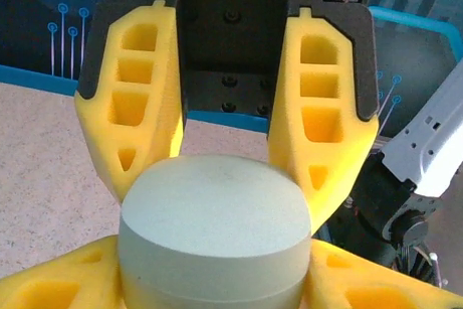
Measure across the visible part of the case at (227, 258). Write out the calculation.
True size ≈ 3.4 cm
Opposite edges: (120, 258), (309, 258)
Apparent size = 309 − 120 = 189 px
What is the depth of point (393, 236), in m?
0.422
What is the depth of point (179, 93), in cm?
13.6
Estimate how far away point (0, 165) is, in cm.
51.7
